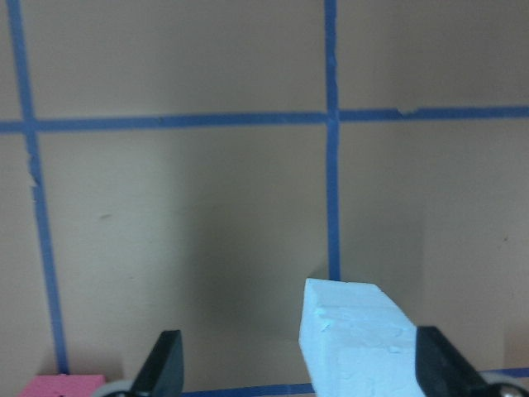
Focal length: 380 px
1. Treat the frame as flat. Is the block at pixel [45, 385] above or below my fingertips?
below
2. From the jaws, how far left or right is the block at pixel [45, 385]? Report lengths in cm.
left: 19.7 centimetres
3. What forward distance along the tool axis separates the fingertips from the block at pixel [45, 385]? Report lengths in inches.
5.6 inches
